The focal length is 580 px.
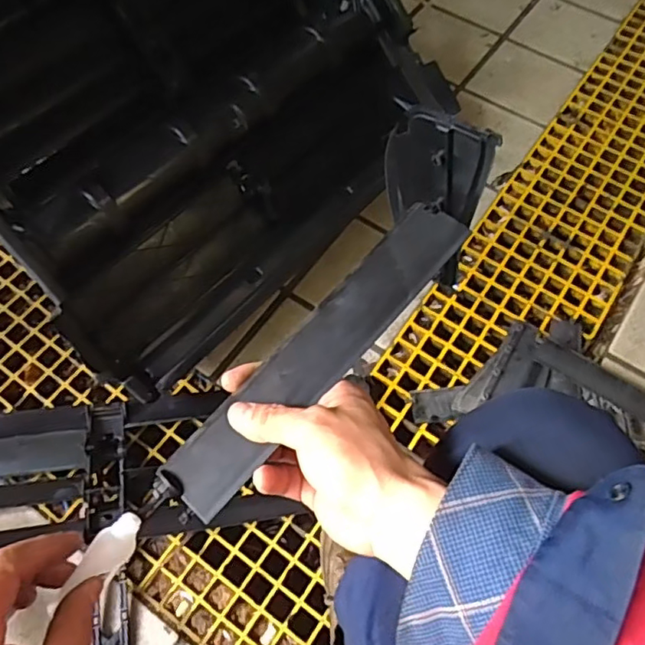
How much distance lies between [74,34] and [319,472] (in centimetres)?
80.7

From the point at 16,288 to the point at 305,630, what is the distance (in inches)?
29.62

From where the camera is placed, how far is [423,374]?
3.140 ft

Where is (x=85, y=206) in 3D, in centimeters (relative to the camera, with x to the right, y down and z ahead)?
(-32.9, -16.1, 80.8)

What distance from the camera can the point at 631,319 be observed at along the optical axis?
101.9 cm

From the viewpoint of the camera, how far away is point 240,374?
1.365 ft

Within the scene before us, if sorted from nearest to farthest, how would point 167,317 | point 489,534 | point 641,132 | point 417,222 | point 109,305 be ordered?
1. point 489,534
2. point 417,222
3. point 109,305
4. point 167,317
5. point 641,132

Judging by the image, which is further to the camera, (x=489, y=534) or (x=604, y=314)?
(x=604, y=314)

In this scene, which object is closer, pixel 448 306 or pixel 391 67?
pixel 448 306

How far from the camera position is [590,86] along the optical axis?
131.7 centimetres

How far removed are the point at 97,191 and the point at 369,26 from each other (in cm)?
60.5

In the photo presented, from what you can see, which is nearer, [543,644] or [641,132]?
[543,644]

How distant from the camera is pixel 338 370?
40.3 centimetres

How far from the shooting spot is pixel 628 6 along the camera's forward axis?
1.479 m

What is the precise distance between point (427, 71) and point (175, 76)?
480 mm

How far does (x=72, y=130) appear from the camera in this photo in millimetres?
887

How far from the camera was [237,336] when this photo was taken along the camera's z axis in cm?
97.7

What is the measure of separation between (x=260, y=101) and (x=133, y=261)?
32.7cm

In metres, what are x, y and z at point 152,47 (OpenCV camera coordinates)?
(-0.265, -0.431, 0.911)

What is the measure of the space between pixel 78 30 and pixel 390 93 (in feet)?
1.883

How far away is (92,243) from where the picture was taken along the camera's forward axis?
79.9 cm

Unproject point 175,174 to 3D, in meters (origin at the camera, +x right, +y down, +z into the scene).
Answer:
(-0.219, -0.220, 0.866)

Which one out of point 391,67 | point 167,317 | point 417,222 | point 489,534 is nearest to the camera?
point 489,534
